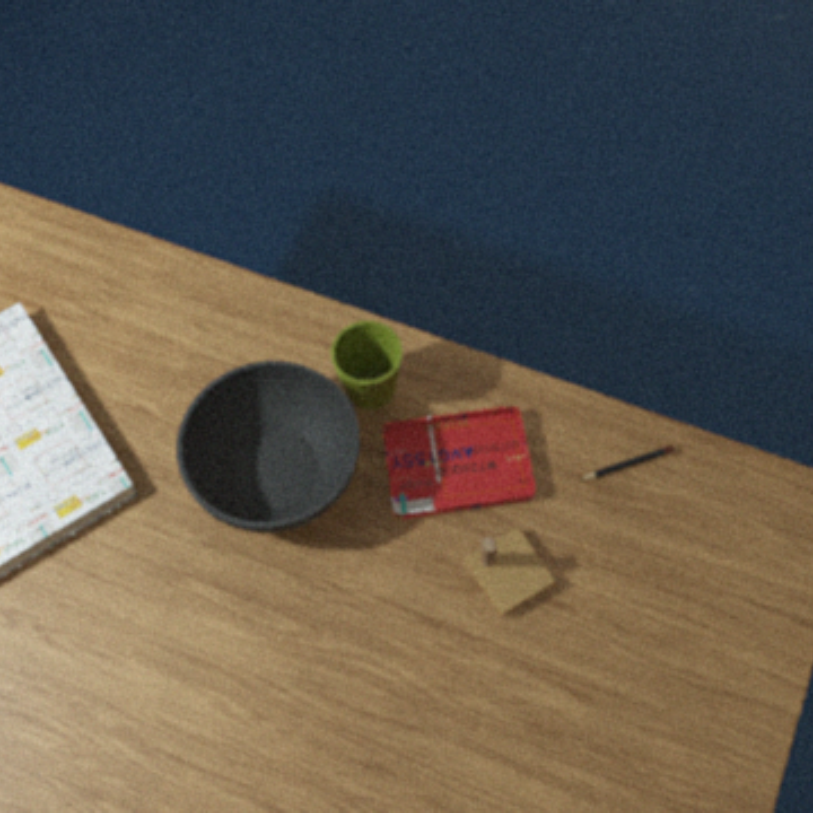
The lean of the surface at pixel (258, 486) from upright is 90 degrees.
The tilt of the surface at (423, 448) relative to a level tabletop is 0 degrees.
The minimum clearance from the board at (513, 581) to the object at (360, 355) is 7 inches.
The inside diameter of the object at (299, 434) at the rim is 6 inches.
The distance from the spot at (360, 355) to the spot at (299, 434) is 4 inches.
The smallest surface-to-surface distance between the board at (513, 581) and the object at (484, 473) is 1 inch.
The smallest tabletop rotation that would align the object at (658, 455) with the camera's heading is 75 degrees.
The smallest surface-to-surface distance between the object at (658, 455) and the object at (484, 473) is 2 inches.
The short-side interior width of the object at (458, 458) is 4 inches.
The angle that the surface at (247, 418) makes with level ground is 42 degrees.
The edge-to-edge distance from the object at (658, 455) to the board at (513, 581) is 3 inches.
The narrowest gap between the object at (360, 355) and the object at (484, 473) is 1 inch.
